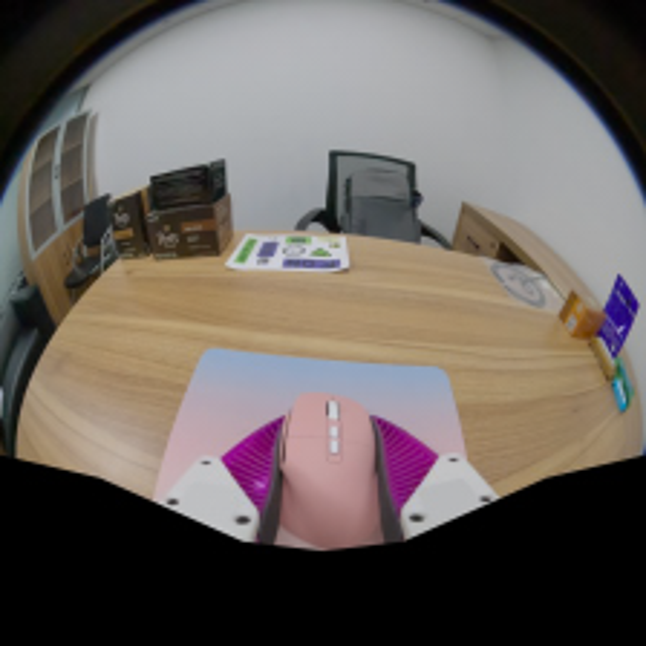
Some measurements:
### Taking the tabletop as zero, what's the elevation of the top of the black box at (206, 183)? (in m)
It reaches 0.162 m.

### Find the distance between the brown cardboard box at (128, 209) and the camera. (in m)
About 0.345 m from the camera.

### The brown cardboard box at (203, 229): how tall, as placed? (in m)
Its top is 0.092 m up.

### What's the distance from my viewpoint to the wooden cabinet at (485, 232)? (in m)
Looks like 0.884 m.

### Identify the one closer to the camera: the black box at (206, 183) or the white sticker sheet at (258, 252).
The black box, by the look of it.

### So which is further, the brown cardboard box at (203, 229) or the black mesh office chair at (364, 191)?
The black mesh office chair lies farther out.

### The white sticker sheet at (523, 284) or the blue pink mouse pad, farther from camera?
Probably the white sticker sheet.

